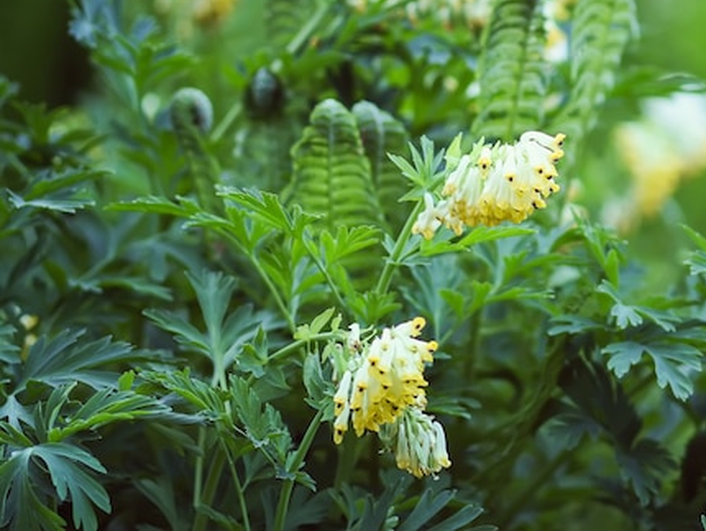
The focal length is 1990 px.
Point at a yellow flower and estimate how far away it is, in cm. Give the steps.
Position in the image: (495, 184)
Edge pixels: (412, 229), (562, 150)
Apparent size = sqrt((562 - 412)^2 + (229 - 150)^2) = 170 px
True size ≈ 5.8 cm
Depth = focal length * true size / apparent size = 1990 * 5.8 / 170 = 67.9 cm
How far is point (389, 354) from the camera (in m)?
0.67
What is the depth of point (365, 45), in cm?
82.7
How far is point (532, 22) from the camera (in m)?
0.77
